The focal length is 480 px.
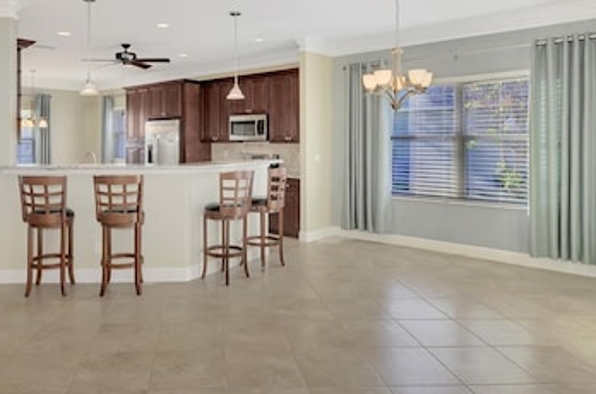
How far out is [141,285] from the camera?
453 centimetres

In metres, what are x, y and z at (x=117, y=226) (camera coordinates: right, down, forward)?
(-1.63, 0.28, 4.19)

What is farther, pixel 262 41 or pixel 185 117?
pixel 185 117

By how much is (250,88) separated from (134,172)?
3.79m

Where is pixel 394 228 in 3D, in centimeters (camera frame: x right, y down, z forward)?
(122, 38, 696)

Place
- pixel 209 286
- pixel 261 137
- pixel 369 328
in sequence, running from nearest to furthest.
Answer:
pixel 369 328 → pixel 209 286 → pixel 261 137

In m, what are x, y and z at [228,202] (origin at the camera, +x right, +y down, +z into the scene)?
(-0.74, 0.05, 5.01)

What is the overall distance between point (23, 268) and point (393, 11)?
4.69 meters

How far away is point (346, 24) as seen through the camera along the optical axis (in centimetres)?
583

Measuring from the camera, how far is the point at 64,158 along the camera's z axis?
9.76m

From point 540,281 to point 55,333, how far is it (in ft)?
15.0

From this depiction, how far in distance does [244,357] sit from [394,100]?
302 cm

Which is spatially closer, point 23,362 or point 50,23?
point 23,362

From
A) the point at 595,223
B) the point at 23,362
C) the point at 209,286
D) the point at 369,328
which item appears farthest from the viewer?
the point at 595,223

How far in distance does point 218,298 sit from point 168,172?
1.30 metres

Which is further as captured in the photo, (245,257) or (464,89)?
(464,89)

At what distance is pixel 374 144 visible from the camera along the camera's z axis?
6767mm

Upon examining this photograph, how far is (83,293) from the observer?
4282 mm

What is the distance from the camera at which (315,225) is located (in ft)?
23.2

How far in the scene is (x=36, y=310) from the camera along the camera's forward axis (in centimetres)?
380

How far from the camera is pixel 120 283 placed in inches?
183

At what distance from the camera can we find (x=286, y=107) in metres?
7.41

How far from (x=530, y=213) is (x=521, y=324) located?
2.04 meters
